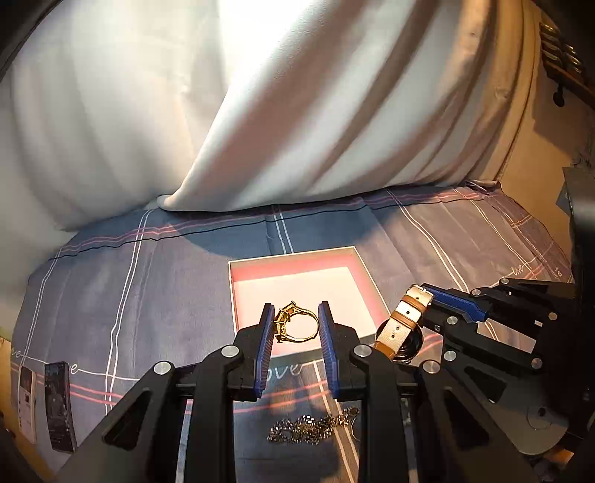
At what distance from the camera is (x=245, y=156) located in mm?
282

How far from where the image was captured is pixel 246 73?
0.535ft

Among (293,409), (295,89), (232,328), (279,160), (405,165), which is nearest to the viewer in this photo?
(295,89)

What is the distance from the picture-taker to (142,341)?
10.43 inches

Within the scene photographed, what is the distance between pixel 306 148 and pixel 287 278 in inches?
8.15

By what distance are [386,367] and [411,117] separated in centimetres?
41.5

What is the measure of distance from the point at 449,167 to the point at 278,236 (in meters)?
0.536

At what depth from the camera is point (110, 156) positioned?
28.0 centimetres

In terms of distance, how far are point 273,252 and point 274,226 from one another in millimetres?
70

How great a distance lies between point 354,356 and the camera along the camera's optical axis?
75 millimetres

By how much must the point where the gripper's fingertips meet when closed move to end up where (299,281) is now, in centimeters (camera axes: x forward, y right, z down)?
(23.8, 0.5, 1.6)

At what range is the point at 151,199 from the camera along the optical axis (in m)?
0.461

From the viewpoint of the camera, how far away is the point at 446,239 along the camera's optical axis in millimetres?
452

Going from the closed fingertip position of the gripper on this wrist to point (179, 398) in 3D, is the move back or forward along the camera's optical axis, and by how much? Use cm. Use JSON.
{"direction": "back", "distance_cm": 7.1}

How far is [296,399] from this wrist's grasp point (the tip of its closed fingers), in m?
0.184

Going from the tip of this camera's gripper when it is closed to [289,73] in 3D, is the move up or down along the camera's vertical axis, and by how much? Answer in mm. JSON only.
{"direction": "up", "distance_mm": 210}

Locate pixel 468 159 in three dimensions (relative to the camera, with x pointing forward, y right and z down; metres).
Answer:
(0.571, 0.585, -0.310)

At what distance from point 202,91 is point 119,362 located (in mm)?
448

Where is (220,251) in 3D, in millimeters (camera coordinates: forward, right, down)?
(400, -138, 2)

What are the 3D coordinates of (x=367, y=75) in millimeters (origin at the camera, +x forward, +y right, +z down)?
(217, 91, -224)

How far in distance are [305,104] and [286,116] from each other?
1.13 inches

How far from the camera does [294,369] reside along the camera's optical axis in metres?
0.269

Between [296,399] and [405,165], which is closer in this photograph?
[296,399]

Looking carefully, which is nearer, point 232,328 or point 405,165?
point 232,328

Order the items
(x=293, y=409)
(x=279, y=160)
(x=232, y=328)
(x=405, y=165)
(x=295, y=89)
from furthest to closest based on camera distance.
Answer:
1. (x=405, y=165)
2. (x=279, y=160)
3. (x=232, y=328)
4. (x=293, y=409)
5. (x=295, y=89)

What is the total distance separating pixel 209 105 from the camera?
0.310 metres

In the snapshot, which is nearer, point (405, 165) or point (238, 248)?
point (238, 248)
